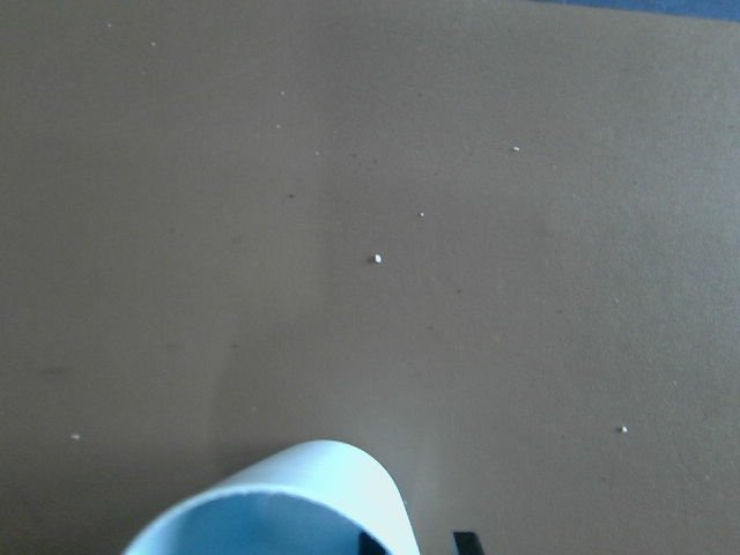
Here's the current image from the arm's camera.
**how about point (118,346), is it farther than 0.3 m from the camera**
no

**Depth estimate for point (148,380), please. Round it.**
roughly 0.20 m

**Is point (391,392) less than 0.49 m out from the lens?**
yes

**What's the camera's distance to point (298,205)? Round it.**
roughly 0.20 m

**Say the depth of point (579,220). Round it.**
roughly 0.20 m

**Where along the depth axis is point (567,431), counting from the camera? Round it.**
roughly 0.19 m

**From the camera, how far is point (57,315)? Round it.**
roughly 0.21 m

